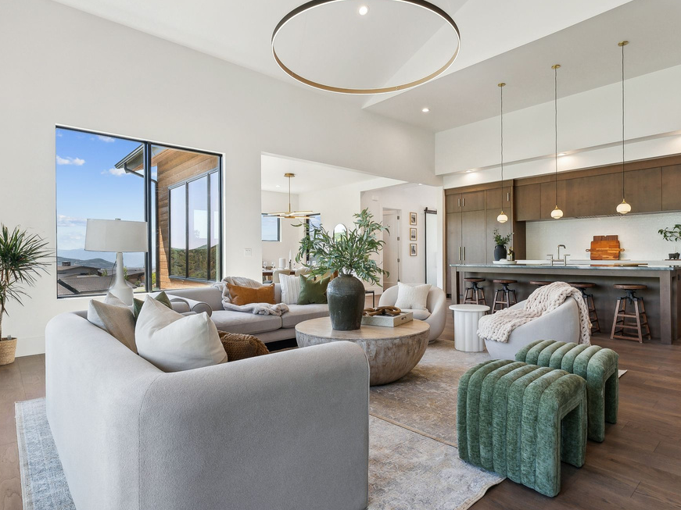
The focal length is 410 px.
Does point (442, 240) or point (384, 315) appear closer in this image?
point (384, 315)

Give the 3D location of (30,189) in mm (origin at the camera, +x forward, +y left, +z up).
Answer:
(4513, 3266, 696)

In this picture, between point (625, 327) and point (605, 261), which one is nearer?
point (625, 327)

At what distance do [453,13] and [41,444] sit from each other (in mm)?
6849

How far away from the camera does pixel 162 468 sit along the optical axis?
1108mm

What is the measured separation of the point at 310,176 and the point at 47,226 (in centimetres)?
615

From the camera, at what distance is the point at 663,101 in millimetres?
5834

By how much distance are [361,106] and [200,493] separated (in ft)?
23.9

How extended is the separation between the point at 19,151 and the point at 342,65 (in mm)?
4202

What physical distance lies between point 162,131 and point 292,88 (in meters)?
2.24

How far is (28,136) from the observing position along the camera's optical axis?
14.7 ft

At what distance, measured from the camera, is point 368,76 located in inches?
263

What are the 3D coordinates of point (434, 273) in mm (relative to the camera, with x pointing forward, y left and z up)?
(12362, -2911, -576)

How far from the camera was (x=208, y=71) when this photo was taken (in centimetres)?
567

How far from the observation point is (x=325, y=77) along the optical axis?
6429 mm

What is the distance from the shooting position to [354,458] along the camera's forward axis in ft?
5.08

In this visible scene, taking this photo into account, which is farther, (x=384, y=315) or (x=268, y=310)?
(x=268, y=310)

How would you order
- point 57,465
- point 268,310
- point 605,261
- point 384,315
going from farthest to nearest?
1. point 605,261
2. point 268,310
3. point 384,315
4. point 57,465

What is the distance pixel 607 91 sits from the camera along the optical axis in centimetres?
641

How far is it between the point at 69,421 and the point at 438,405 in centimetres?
211

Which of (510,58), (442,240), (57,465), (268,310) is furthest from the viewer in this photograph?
(442,240)

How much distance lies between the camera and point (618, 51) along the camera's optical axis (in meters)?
5.33

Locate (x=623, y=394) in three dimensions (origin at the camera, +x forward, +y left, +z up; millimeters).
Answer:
(2918, -2123, -1048)
